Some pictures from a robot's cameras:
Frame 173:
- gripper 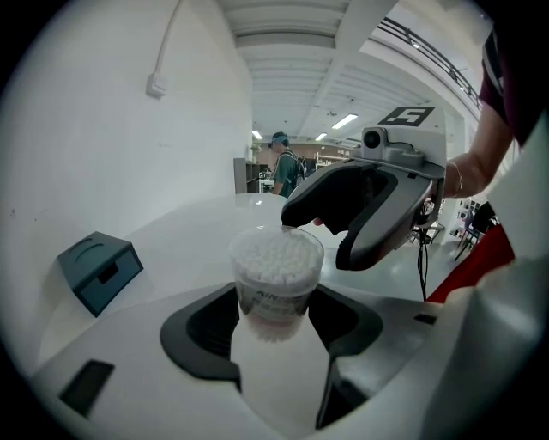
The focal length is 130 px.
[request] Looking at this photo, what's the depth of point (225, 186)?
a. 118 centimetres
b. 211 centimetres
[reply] a
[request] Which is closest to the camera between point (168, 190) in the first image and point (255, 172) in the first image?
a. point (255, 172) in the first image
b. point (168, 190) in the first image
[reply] b
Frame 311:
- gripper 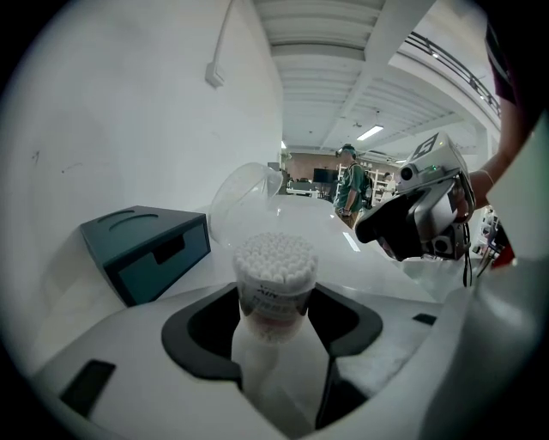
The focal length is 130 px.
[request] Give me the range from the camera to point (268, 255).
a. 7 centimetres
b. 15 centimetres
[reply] a
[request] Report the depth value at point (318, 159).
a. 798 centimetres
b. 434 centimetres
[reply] b
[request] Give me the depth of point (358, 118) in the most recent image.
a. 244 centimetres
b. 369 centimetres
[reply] a
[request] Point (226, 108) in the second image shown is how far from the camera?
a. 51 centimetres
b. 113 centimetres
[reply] a
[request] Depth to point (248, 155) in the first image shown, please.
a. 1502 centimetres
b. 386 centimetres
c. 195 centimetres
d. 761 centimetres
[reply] c
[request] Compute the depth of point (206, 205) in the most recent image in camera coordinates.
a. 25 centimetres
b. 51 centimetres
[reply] b
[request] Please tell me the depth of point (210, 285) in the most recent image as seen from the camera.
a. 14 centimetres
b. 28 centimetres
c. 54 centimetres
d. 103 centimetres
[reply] a
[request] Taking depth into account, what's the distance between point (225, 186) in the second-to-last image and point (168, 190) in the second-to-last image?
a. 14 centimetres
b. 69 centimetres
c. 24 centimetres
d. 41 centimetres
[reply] b
